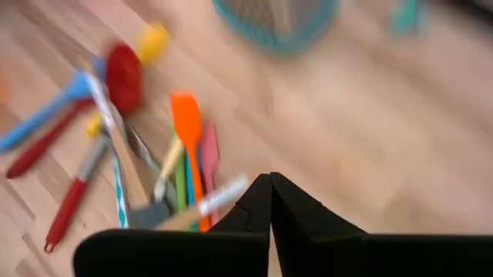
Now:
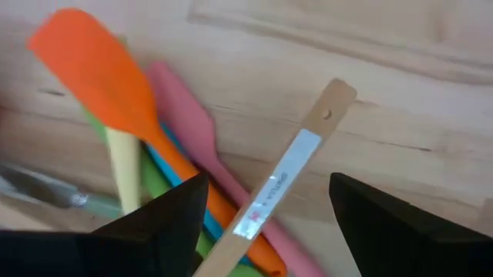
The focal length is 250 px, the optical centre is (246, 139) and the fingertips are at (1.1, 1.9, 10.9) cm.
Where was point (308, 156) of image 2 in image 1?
[241, 185]
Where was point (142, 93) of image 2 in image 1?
[196, 131]
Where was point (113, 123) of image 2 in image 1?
[180, 136]
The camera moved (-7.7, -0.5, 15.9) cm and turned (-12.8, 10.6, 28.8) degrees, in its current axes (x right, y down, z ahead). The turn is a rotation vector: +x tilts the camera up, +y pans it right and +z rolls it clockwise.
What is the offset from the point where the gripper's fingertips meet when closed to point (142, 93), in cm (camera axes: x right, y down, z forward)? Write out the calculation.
Match in image 1: (196, 131)
Lens distortion: small, but there's too little parallax to triangulate reliably
Depth by eye ≈ 13.1 cm
Right of the camera = (x − centre x) × depth / focal length = (142 − 246) × 13.1 / 250 = -5.4 cm
Down from the camera = (y − centre y) × depth / focal length = (93 − 139) × 13.1 / 250 = -2.4 cm
From the fingertips = (right, down, depth) − fingertips = (-5.4, -2.4, 13.1) − (1.1, 1.9, 10.9) = (-6.5, -4.3, 2.2) cm
Between the fingers? no
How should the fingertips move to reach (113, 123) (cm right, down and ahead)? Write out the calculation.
Match in image 1: (180, 136)
Lens distortion: small
Without the rotation = (180, 136) rotated by (12.8, -10.6, -28.8) degrees = (121, 127)
Shift in x = 121 − 113 = 8 px, too small to triangulate
Depth by eye ≈ 13.2 cm
Right of the camera = (x − centre x) × depth / focal length = (113 − 246) × 13.2 / 250 = -7.0 cm
Down from the camera = (y − centre y) × depth / focal length = (123 − 139) × 13.2 / 250 = -0.8 cm
From the fingertips = (right, down, depth) − fingertips = (-7.0, -0.8, 13.2) − (1.1, 1.9, 10.9) = (-8.1, -2.7, 2.3) cm
Between the fingers? no
